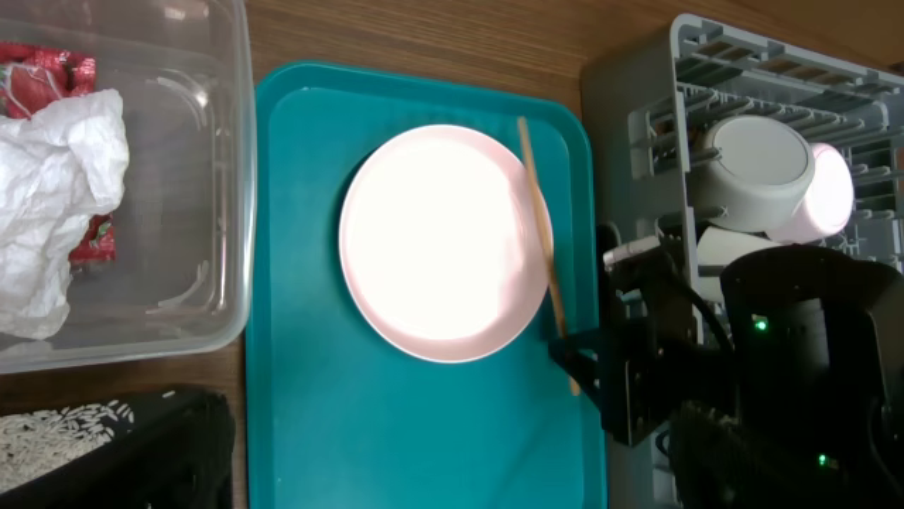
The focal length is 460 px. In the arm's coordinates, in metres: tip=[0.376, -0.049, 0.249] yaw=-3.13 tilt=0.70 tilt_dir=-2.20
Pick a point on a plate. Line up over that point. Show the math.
Plate: pixel (441, 252)
Where the gripper would land: (289, 331)
Error right in the picture ~ 0.115 m
Error up in the picture ~ 0.061 m
Picture right, in the arm's axes = (cos(yaw), sin(yaw)) = (cos(-3.13), sin(-3.13)) = (-1.000, -0.012)
Picture up, in the arm's axes = (-sin(yaw), cos(yaw)) = (0.012, -1.000)
Move = error right * picture right + error up * picture up = 0.115 * (-1.000, -0.012) + 0.061 * (0.012, -1.000) = (-0.114, -0.062) m
New position = tip + move = (0.376, -0.049) + (-0.114, -0.062) = (0.262, -0.111) m
Length of the move = sqrt((-0.114)**2 + (-0.062)**2) = 0.130 m
Lined up to begin with (within 0.02 m)? 0.130 >= 0.02, so no
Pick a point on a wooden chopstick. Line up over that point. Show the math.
Wooden chopstick: pixel (538, 207)
Where the gripper would land: (289, 331)
Error right in the picture ~ 0.197 m
Error up in the picture ~ 0.103 m
Picture right, in the arm's axes = (cos(yaw), sin(yaw)) = (cos(-3.13), sin(-3.13)) = (-1.000, -0.012)
Picture up, in the arm's axes = (-sin(yaw), cos(yaw)) = (0.012, -1.000)
Move = error right * picture right + error up * picture up = 0.197 * (-1.000, -0.012) + 0.103 * (0.012, -1.000) = (-0.196, -0.105) m
New position = tip + move = (0.376, -0.049) + (-0.196, -0.105) = (0.180, -0.154) m
Length of the move = sqrt((-0.196)**2 + (-0.105)**2) = 0.222 m
Lined up to begin with (within 0.02 m)? 0.222 >= 0.02, so no
